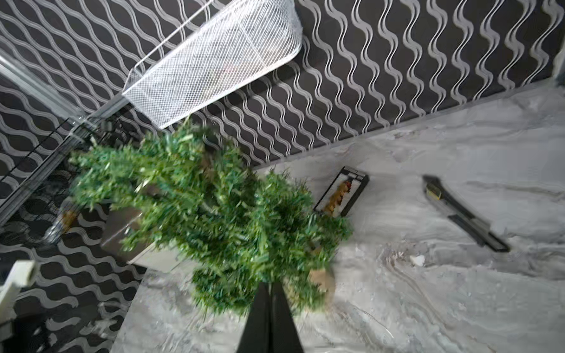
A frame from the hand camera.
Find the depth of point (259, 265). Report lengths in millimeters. 227 mm
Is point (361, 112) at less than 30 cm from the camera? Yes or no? no
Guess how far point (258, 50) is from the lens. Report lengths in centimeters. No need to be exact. 36 cm
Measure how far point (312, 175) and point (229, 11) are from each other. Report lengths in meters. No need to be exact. 0.41 m
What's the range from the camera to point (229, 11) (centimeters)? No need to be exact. 32 cm
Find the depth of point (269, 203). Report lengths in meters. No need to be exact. 0.23 m
